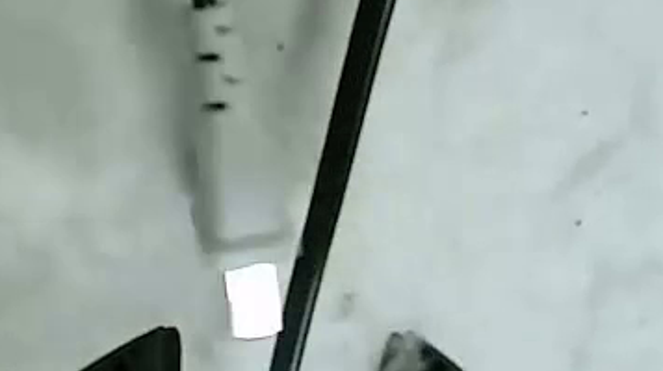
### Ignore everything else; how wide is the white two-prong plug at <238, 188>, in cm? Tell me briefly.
In reality, the white two-prong plug at <238, 188> is 1.4 centimetres wide.

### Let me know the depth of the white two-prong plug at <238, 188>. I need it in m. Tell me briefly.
Along the camera's viewing axis, the white two-prong plug at <238, 188> is 0.149 metres out.

